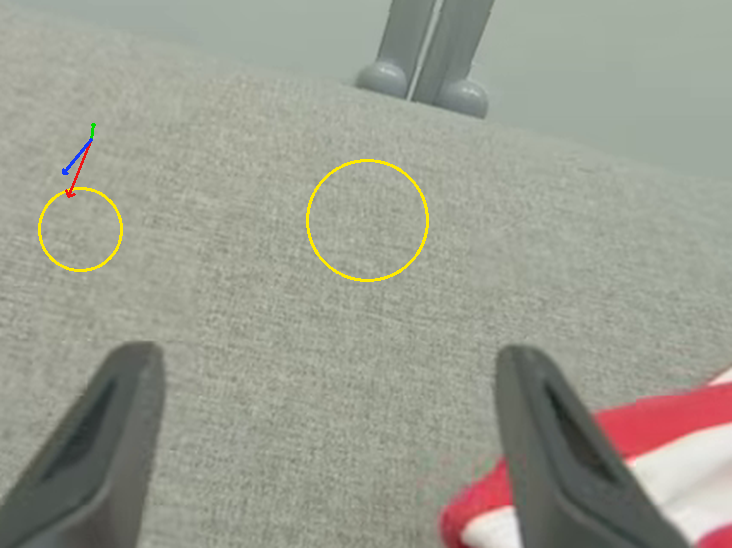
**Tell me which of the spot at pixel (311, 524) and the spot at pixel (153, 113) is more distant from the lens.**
the spot at pixel (153, 113)

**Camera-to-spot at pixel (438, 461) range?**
about 194 mm

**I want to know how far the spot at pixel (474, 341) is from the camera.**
about 228 mm

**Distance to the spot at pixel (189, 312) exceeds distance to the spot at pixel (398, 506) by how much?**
about 29 mm

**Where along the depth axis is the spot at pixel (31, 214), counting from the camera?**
about 225 mm

